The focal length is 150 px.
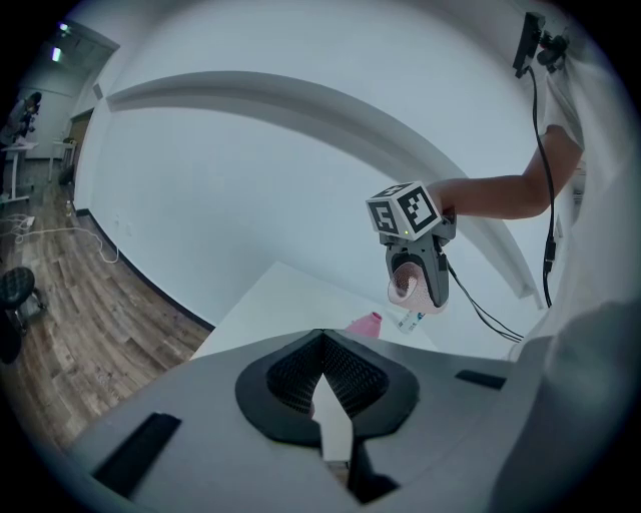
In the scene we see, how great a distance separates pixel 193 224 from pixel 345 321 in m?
0.920

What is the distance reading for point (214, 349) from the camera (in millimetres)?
197

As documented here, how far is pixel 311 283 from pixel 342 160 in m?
0.562

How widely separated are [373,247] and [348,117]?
2.066ft

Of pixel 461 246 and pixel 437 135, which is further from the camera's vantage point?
pixel 461 246

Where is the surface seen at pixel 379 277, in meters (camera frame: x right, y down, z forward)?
(0.294, 0.101, 0.742)

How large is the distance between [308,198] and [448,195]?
54.5 centimetres

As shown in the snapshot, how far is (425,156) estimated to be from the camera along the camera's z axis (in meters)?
0.534

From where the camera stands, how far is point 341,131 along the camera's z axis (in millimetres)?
573

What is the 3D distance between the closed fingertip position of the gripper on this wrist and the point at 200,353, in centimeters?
23.2

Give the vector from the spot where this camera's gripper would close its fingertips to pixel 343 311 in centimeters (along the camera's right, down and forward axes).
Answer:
(6.8, 14.0, 41.1)

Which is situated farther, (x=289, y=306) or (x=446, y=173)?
(x=446, y=173)

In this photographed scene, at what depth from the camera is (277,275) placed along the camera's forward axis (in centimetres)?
55.4

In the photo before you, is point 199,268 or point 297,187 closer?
point 297,187

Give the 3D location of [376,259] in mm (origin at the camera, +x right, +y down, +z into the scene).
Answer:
(268, 8, 719)

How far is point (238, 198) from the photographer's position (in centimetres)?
66.0

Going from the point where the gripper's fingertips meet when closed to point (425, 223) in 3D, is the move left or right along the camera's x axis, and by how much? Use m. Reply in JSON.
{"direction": "right", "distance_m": 0.138}

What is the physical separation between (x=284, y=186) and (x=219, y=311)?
0.841 m

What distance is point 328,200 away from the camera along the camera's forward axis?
0.657 meters

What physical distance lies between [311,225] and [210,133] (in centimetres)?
77.2

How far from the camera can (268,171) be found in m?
0.628

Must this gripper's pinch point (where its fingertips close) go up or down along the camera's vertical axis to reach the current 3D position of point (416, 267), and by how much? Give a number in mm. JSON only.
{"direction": "up", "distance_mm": 37}

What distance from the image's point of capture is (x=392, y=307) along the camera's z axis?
2.536ft

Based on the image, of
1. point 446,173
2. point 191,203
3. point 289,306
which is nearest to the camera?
point 289,306

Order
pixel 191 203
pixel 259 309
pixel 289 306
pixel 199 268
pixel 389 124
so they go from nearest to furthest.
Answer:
pixel 259 309 < pixel 289 306 < pixel 389 124 < pixel 191 203 < pixel 199 268

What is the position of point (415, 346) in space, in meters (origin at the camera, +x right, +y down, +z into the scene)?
(0.363, 0.346, 0.482)

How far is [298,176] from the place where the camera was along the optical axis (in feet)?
2.076
